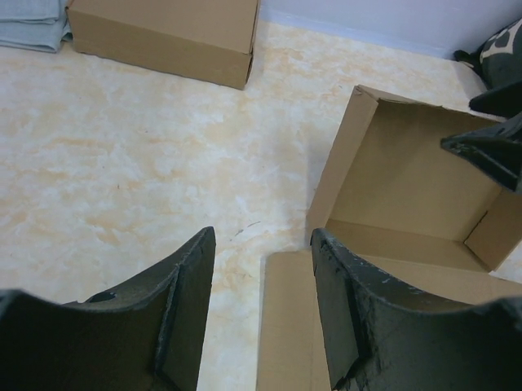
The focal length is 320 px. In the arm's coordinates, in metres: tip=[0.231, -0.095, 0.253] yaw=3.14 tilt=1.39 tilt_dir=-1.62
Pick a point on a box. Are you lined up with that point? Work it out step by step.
Box: at (200, 40)
Spot straight below the gripper: (222, 316)
Gap right in the picture ≈ -0.064 m
Gap up in the picture ≈ 0.362 m
Picture right, in the arm's axes = (cos(yaw), sin(yaw)) = (cos(3.14), sin(3.14)) = (-1.000, 0.002)
Picture up, in the arm's axes = (-sin(yaw), cos(yaw)) = (-0.002, -1.000)
Move = gap right * picture right + gap up * picture up = -0.064 * (-1.000, 0.002) + 0.362 * (-0.002, -1.000) = (0.063, -0.362) m
New position = tip + move = (0.231, -0.095) + (0.063, -0.362) = (0.294, -0.457) m
Distance to move = sqrt(0.063^2 + (-0.362)^2) = 0.367 m
Lined up (within 0.02 m)? 0.367 >= 0.02, so no
